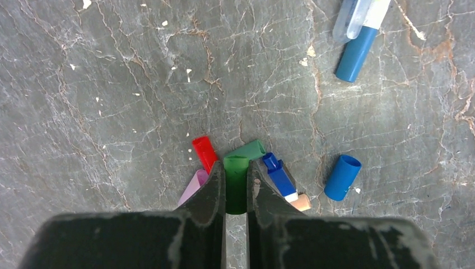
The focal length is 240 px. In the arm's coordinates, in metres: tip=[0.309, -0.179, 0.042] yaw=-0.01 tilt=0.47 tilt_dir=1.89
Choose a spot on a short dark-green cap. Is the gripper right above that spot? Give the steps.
Short dark-green cap: pixel (236, 188)
Going straight down, the gripper lands at: (244, 144)
Error right in the image: about 0.005 m (measured in the arm's xy plane; from this camera angle, the point appears left of the landing spot)
Error up in the image: about 0.009 m (measured in the arm's xy plane; from this camera angle, the point appears below the landing spot)
Image right, in the arm's axes = (cos(yaw), sin(yaw)) = (cos(-0.01), sin(-0.01)) = (1.000, -0.010)
Image up, in the arm's axes = (-sin(yaw), cos(yaw)) = (0.010, 1.000)
Move = error right * image right + error up * image up = 0.005 * (1.000, -0.010) + 0.009 * (0.010, 1.000) = (0.005, 0.009) m
New position = tip + move = (0.309, -0.179) + (0.005, 0.009) = (0.314, -0.170) m
Distance to move = sqrt(0.005^2 + 0.009^2) = 0.010 m
Lined up (within 0.02 m)? 0.010 < 0.02, so yes
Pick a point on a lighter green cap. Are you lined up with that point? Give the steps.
Lighter green cap: pixel (247, 150)
Going straight down, the gripper lands at: (244, 144)
Error right in the image: about 0.002 m
Error up in the image: about -0.004 m
Image right, in the arm's axes = (cos(yaw), sin(yaw)) = (cos(-0.01), sin(-0.01)) = (1.000, -0.010)
Image up, in the arm's axes = (-sin(yaw), cos(yaw)) = (0.010, 1.000)
Move = error right * image right + error up * image up = 0.002 * (1.000, -0.010) + (-0.004) * (0.010, 1.000) = (0.002, -0.004) m
New position = tip + move = (0.309, -0.179) + (0.002, -0.004) = (0.311, -0.183) m
Distance to move = sqrt(0.002^2 + (-0.004)^2) = 0.004 m
Lined up (within 0.02 m)? 0.004 < 0.02, so yes
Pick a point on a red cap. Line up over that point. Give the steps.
Red cap: pixel (204, 153)
Going straight down, the gripper lands at: (244, 144)
Error right in the image: about -0.030 m
Error up in the image: about -0.008 m
Image right, in the arm's axes = (cos(yaw), sin(yaw)) = (cos(-0.01), sin(-0.01)) = (1.000, -0.010)
Image up, in the arm's axes = (-sin(yaw), cos(yaw)) = (0.010, 1.000)
Move = error right * image right + error up * image up = -0.030 * (1.000, -0.010) + (-0.008) * (0.010, 1.000) = (-0.030, -0.008) m
New position = tip + move = (0.309, -0.179) + (-0.030, -0.008) = (0.279, -0.187) m
Distance to move = sqrt((-0.030)^2 + (-0.008)^2) = 0.031 m
Lined up already (within 0.02 m)? 0.031 >= 0.02, so no
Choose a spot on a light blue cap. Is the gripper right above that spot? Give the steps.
Light blue cap: pixel (343, 177)
Going straight down, the gripper lands at: (244, 144)
Error right in the image: about 0.069 m
Error up in the image: about -0.017 m
Image right, in the arm's axes = (cos(yaw), sin(yaw)) = (cos(-0.01), sin(-0.01)) = (1.000, -0.010)
Image up, in the arm's axes = (-sin(yaw), cos(yaw)) = (0.010, 1.000)
Move = error right * image right + error up * image up = 0.069 * (1.000, -0.010) + (-0.017) * (0.010, 1.000) = (0.069, -0.018) m
New position = tip + move = (0.309, -0.179) + (0.069, -0.018) = (0.378, -0.197) m
Distance to move = sqrt(0.069^2 + (-0.018)^2) = 0.071 m
Lined up (within 0.02 m)? 0.071 >= 0.02, so no
